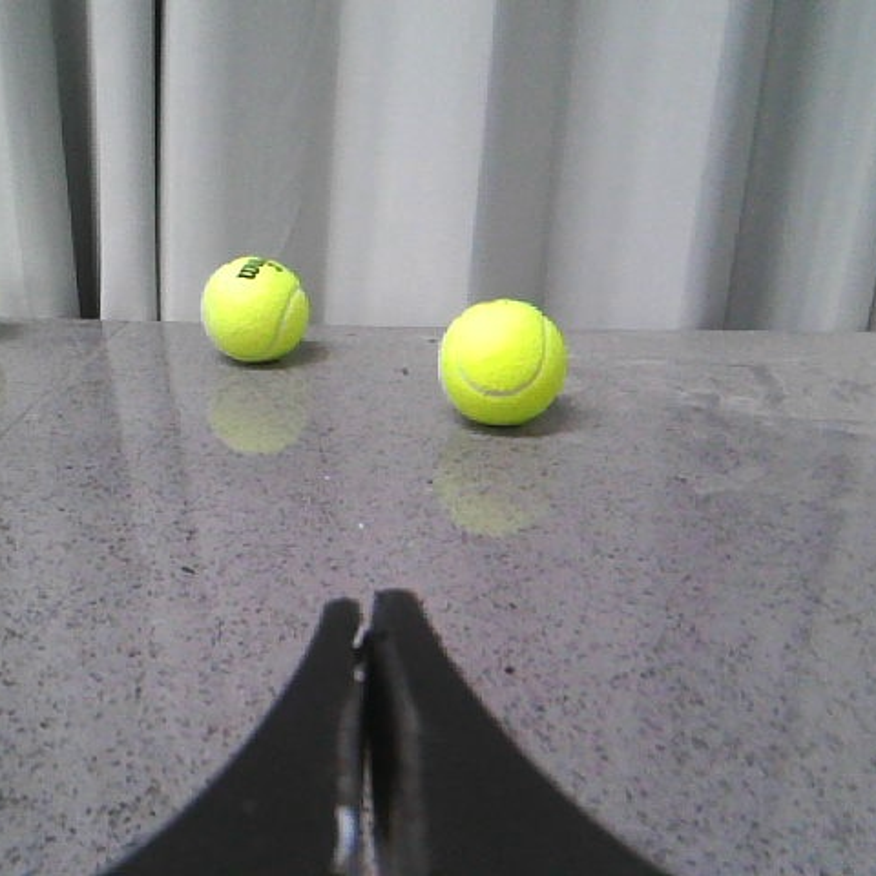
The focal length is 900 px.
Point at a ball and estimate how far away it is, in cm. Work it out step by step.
Location: (500, 362)
Endpoints: (438, 363), (568, 363)
Span in the image = 568 - 438 = 130 px
Real span ≈ 6.7 cm
Depth = focal length × real span / span in the image = 900 × 6.7 / 130 = 46.4 cm
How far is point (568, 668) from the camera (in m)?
0.283
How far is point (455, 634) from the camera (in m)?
0.299
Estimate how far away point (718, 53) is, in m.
0.608
